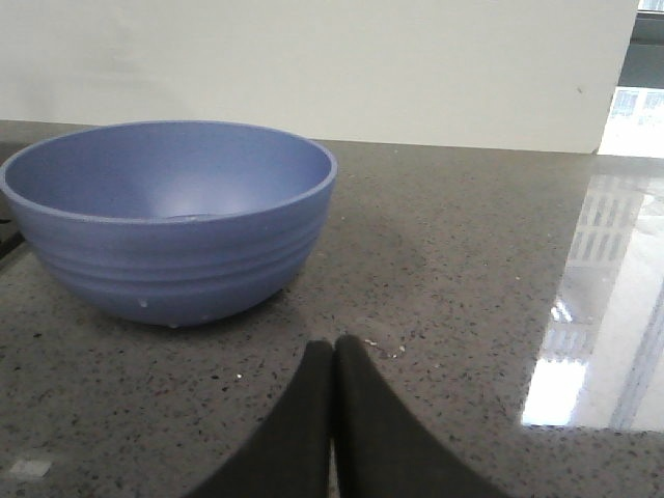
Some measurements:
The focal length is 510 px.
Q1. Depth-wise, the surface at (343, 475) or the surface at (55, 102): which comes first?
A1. the surface at (343, 475)

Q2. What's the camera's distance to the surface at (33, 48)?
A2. 20.9 inches

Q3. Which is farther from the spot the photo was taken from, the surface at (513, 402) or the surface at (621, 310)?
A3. the surface at (621, 310)

